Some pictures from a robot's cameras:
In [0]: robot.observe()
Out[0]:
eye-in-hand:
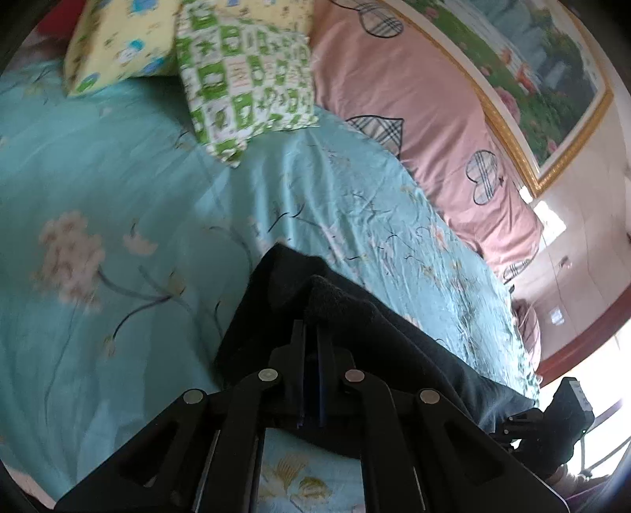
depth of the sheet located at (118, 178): 15.0 cm
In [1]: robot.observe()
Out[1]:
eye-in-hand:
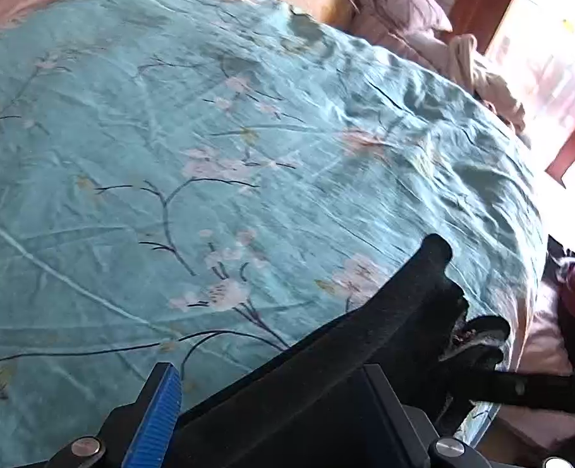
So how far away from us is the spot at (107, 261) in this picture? 24.0 cm
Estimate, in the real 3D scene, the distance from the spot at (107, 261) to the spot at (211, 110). 19.3 cm
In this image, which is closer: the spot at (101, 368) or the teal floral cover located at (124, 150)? the spot at (101, 368)
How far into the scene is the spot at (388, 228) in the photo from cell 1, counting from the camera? 32.0 cm
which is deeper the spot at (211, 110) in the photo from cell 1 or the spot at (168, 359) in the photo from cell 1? the spot at (211, 110) in the photo from cell 1
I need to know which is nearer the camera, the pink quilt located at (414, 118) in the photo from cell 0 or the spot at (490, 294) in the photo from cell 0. the pink quilt located at (414, 118) in the photo from cell 0
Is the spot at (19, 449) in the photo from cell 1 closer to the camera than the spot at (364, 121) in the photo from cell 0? yes
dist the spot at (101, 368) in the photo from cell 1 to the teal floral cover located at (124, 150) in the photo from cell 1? 18.7 cm
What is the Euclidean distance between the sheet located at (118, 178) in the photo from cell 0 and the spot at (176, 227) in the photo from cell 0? 7.6 cm
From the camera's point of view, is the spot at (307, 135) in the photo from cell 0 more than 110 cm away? no
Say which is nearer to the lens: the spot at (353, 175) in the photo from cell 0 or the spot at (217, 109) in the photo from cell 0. the spot at (217, 109) in the photo from cell 0
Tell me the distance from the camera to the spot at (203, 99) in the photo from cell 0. 22.0 cm
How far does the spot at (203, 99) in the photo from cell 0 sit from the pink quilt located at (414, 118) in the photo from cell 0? 54.4 cm
